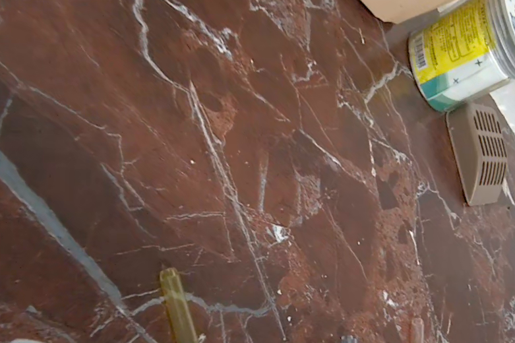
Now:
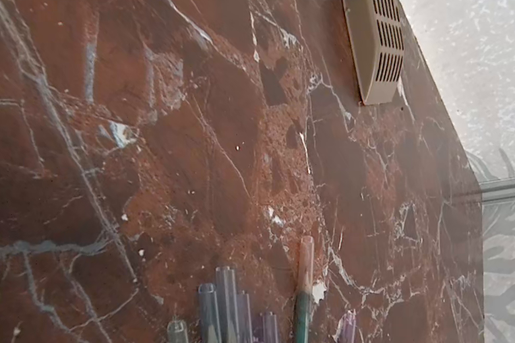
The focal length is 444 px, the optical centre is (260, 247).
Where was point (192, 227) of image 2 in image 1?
[324, 303]
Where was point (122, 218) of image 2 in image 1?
[278, 292]
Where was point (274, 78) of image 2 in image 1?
[388, 188]
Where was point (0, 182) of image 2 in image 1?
[210, 264]
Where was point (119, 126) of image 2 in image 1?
[277, 228]
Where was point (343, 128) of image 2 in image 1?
[449, 227]
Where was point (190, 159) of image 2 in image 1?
[324, 251]
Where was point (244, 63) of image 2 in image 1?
[364, 178]
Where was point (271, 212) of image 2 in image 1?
[385, 295]
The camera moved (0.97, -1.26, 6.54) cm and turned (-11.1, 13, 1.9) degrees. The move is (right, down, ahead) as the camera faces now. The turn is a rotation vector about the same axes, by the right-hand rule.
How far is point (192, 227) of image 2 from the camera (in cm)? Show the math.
Match in image 1: (324, 303)
Lens distortion: small
Corrected for the turn = (324, 303) rotated by (11.1, -13, -1.9) degrees = (223, 216)
Disparity in x = 223 − 192 = 31 px
Pixels from centre = 223 − 260 = -37 px
Depth = (focal length × move right − pixels from centre × move ahead) / disparity = (444 × 0.97 − (-37) × 6.54) / 31 = (430.68 − (-241.98)) / 31 = 672.66 / 31 = 21.7 cm
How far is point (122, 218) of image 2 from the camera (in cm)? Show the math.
Match in image 1: (278, 292)
Lens distortion: small
Corrected for the turn = (278, 292) rotated by (11.1, -13, -1.9) degrees = (176, 206)
Disparity in x = 176 − 122 = 54 px
Pixels from centre = 176 − 260 = -84 px
Depth = (focal length × move right − pixels from centre × move ahead) / disparity = (444 × 0.97 − (-84) × 6.54) / 54 = (430.68 − (-549.36)) / 54 = 980.04 / 54 = 18.1 cm
